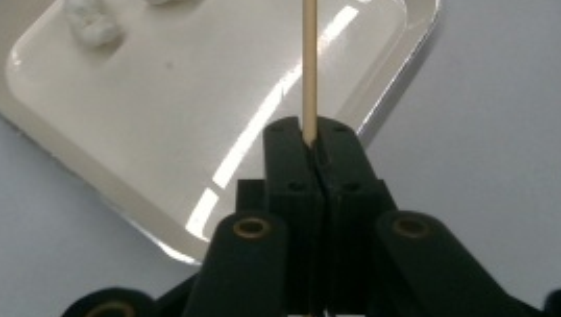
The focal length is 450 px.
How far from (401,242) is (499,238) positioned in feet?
0.386

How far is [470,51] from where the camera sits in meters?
0.189

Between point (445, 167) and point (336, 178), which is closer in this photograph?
point (336, 178)

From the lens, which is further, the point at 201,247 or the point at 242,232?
the point at 201,247

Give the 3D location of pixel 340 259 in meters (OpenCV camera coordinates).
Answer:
(0.010, 0.017, 0.080)

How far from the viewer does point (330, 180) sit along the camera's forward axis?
0.084 metres

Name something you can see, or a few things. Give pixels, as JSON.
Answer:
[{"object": "wooden skewer", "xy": [309, 5]}]

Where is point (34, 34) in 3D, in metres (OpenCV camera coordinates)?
(-0.106, -0.053, 0.187)

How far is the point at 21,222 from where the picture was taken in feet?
0.552

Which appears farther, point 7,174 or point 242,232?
point 7,174

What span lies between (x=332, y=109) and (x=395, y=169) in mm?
33

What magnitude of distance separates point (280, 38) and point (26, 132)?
105mm

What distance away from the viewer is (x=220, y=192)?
0.170 m

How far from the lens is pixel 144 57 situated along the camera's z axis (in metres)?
0.184

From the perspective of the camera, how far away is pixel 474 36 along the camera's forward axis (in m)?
0.191

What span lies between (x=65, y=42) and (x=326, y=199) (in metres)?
0.154

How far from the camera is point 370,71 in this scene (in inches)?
7.24

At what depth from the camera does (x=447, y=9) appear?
19.4 centimetres
